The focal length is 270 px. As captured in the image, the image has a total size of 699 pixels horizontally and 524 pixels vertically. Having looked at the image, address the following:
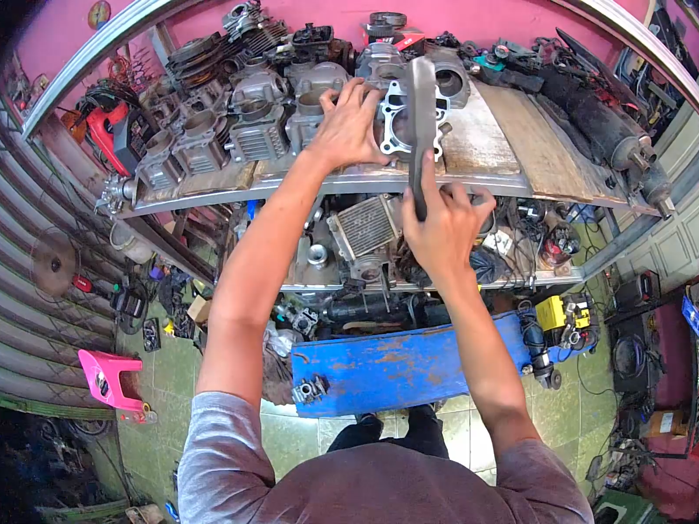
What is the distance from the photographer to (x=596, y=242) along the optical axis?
1.371 meters

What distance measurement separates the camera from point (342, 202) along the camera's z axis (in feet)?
3.382

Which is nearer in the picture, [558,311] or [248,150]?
[248,150]

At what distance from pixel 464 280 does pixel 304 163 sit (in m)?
0.263

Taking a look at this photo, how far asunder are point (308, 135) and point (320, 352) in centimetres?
71.2

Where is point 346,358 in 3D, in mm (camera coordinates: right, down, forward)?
(-12, 330, 881)

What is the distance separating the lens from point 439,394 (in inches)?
32.24

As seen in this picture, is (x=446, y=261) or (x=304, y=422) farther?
(x=304, y=422)

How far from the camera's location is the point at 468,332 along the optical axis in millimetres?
310

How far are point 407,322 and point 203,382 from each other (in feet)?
3.655

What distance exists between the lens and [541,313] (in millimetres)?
824

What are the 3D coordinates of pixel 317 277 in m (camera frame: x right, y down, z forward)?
(-0.116, 0.055, 0.991)

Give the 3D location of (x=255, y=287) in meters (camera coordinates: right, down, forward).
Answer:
(-0.106, 0.028, 0.292)

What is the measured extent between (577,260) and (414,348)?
4.811 ft

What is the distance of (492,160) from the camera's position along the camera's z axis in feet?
1.364

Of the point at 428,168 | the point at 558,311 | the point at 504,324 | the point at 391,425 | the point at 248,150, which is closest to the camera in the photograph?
the point at 428,168

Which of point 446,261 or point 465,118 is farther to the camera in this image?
point 465,118

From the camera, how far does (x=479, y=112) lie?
491 millimetres

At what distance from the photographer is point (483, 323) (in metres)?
0.304

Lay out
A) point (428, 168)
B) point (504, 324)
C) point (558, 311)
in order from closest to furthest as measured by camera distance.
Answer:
1. point (428, 168)
2. point (558, 311)
3. point (504, 324)

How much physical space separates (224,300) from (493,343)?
1.078 feet

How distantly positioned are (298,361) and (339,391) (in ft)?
0.580

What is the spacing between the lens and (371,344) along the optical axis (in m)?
0.897
